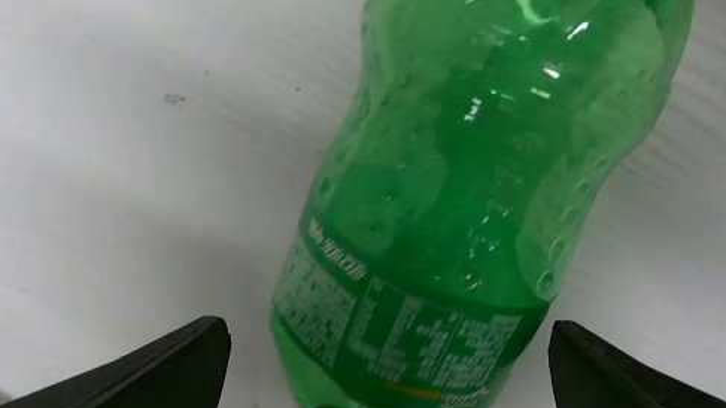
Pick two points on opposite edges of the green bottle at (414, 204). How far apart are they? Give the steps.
True span ≈ 5.5 cm
Endpoints: (318, 172), (570, 256)
Apparent span = √((570 - 318)² + (256 - 172)²) = 266 px
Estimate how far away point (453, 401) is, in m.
0.124
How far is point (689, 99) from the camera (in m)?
0.147
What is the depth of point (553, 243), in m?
0.116
